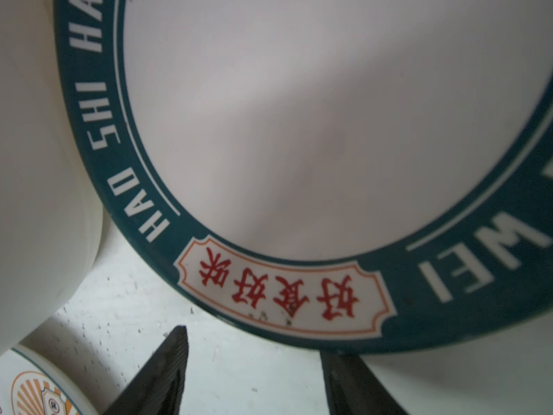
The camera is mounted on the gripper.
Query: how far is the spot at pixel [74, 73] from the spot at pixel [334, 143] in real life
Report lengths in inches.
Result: 3.8 in
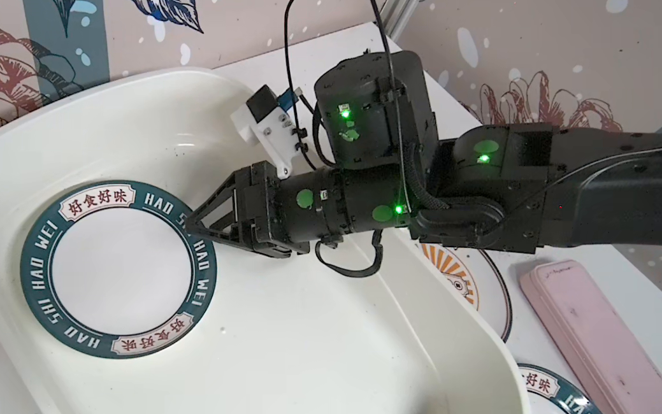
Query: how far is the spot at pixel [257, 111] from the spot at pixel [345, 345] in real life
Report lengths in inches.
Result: 9.2 in
